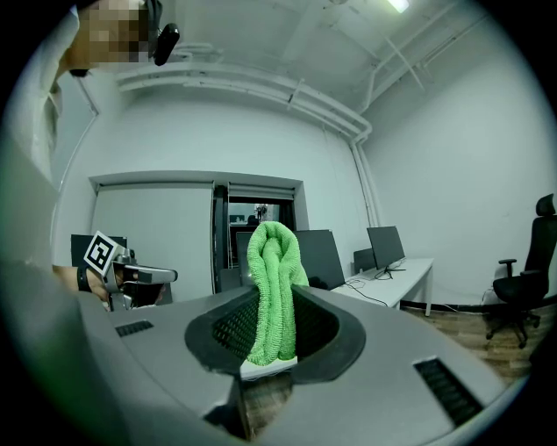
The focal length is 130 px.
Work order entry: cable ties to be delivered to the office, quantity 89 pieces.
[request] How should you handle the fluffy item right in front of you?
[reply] Pinch it gently but firmly so that its soft folds don't slip out of the grip.
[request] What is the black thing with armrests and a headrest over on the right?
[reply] An office chair
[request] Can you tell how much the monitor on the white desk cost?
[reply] No, I can't tell its price from what I see.
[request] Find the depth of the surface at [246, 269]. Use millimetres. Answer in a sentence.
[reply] The depth of the surface at [246, 269] is 547 millimetres.
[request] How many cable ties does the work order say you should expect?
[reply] The work order lists 89 pieces.
